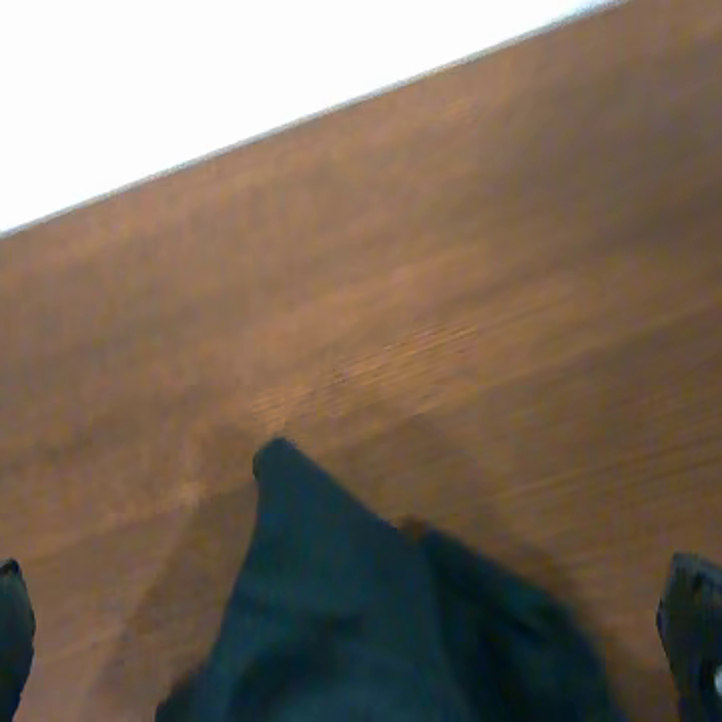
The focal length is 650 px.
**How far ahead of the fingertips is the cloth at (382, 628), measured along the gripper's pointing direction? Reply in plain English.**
That'd be 8.3 cm.

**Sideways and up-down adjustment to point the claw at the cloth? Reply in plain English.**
1.1 cm right and 10.0 cm down in the gripper frame.

